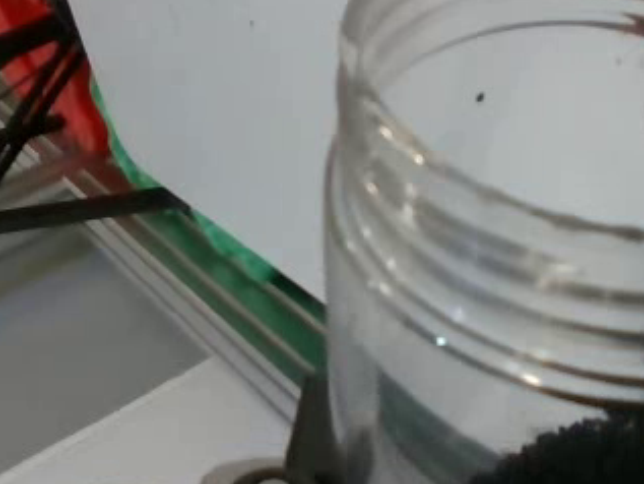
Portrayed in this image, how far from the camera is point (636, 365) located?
0.132 m

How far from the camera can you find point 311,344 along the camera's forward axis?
0.822 meters

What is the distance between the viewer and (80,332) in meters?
0.985

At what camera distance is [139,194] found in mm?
817

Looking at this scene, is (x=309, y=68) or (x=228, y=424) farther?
(x=228, y=424)

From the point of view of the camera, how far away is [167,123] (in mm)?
717

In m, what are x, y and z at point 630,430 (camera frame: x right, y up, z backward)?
(0.034, -0.021, -0.136)

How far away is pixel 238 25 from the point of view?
0.563 metres

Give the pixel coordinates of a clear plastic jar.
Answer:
[608, 318]

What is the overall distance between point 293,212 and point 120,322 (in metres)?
0.415

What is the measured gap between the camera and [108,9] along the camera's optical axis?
28.15 inches

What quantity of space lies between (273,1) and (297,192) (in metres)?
0.108

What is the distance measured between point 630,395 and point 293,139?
1.450 ft

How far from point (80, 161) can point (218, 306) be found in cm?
28.6

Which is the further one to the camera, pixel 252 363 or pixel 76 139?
pixel 76 139

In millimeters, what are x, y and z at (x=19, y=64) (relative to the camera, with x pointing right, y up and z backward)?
(-293, 172, -1179)

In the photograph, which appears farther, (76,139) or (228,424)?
(76,139)

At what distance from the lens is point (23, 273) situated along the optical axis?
3.495 ft
